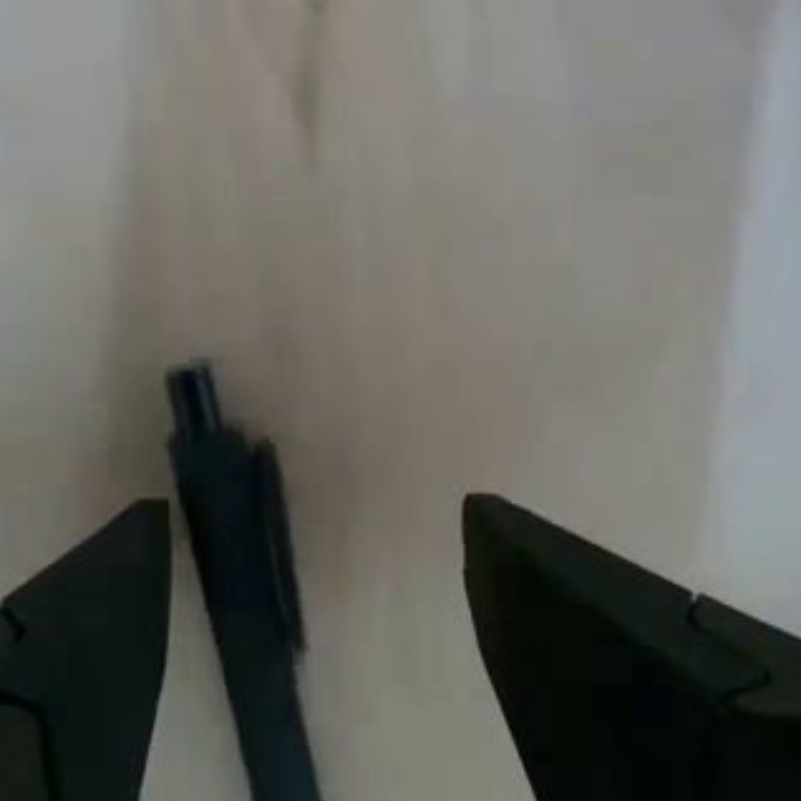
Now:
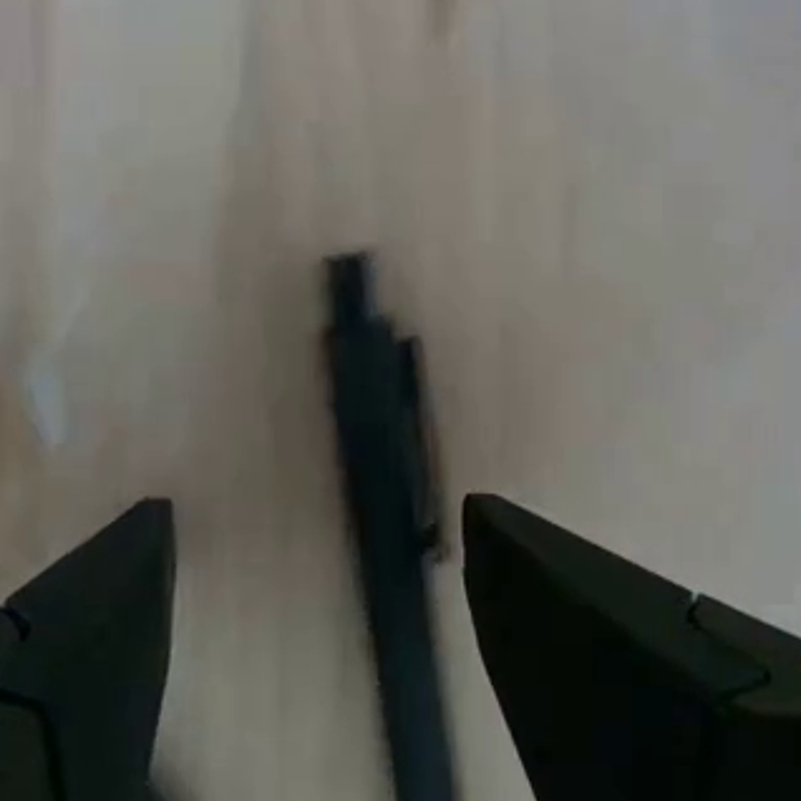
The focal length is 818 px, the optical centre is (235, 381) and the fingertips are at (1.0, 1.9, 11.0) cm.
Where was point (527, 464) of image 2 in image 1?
[382, 574]
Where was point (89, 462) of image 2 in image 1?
out of view
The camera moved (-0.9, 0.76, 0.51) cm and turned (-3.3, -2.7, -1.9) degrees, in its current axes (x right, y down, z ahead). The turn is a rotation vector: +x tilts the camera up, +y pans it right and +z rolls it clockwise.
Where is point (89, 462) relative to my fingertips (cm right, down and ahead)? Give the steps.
Match in image 1: out of view, so can't triangulate
Depth ≈ 11.3 cm
Right of the camera = (x - centre x) · depth / focal length = (89 - 235) · 11.3 / 818 = -2.0 cm
Down from the camera = (y - centre y) · depth / focal length = (462 - 381) · 11.3 / 818 = 1.1 cm
From the fingertips = (right, down, depth) - fingertips = (-2.0, 1.1, 11.3) - (1.0, 1.9, 11.0) = (-3.0, -0.8, 0.3) cm
Would closing now pinch that exact spot? maybe
